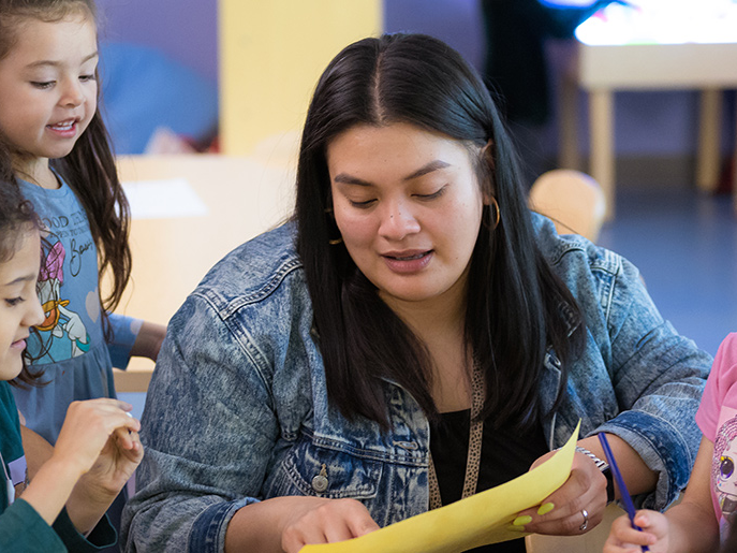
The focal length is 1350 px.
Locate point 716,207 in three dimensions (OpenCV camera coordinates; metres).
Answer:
(1.42, -0.28, 5.51)

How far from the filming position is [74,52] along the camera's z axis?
174 cm

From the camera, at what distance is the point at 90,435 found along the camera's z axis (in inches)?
44.7

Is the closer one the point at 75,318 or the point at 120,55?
the point at 75,318

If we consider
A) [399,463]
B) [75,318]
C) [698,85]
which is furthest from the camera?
[698,85]

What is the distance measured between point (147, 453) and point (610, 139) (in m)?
4.23

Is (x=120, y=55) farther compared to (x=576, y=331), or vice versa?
(x=120, y=55)

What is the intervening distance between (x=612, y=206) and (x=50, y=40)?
13.1 ft

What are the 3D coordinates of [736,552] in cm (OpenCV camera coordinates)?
(20, 15, 74)

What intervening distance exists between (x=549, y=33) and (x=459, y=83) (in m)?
4.03

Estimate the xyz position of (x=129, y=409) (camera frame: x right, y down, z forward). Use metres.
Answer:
(-0.22, 0.12, 1.22)

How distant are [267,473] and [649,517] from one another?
46cm

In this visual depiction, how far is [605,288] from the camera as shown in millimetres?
1544

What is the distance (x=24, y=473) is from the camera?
138 centimetres

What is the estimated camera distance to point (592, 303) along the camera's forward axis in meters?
1.54

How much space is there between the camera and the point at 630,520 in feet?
3.77

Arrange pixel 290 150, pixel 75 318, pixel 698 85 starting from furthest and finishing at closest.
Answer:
1. pixel 698 85
2. pixel 290 150
3. pixel 75 318

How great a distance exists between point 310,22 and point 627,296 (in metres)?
2.13

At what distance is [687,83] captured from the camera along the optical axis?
509 centimetres

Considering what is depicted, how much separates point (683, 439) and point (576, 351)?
164 mm

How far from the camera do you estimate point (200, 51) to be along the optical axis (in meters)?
5.74

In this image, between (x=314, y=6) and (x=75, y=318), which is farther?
(x=314, y=6)

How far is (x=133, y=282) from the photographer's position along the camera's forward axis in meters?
2.06
